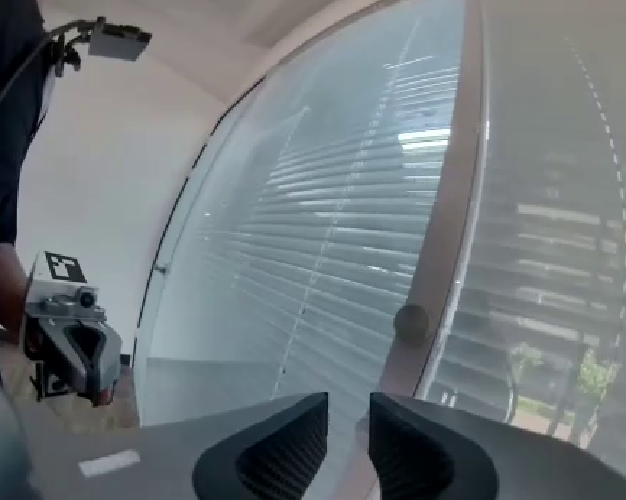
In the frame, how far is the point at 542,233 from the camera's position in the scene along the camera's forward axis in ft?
0.390

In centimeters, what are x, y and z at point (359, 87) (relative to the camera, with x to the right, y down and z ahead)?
(8.7, -36.1, 43.0)

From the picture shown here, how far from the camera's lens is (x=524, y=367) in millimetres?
95

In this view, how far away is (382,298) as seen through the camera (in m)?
0.213

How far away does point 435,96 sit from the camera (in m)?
0.267

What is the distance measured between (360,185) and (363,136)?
0.109 metres

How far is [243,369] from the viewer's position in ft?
1.136

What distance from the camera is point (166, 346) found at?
2.247 feet

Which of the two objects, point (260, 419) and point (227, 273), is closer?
point (260, 419)

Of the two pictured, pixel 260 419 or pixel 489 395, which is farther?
pixel 489 395

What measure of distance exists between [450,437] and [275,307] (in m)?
0.315

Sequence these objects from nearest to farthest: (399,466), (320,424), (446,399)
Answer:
(399,466) < (320,424) < (446,399)

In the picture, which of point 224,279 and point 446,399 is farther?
point 224,279

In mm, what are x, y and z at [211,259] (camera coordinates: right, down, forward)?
(-286, 21, 611)

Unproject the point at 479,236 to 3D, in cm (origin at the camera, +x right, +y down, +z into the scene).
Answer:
(13.9, -1.6, 15.4)

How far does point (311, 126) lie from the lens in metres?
0.497

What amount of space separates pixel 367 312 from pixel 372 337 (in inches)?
1.07

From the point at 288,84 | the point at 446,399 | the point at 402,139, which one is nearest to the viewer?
the point at 446,399

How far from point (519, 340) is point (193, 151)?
209.0 cm

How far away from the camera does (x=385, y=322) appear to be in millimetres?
199

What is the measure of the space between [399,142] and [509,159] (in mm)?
154

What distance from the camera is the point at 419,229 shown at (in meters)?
0.210

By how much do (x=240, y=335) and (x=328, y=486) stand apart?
0.288 metres
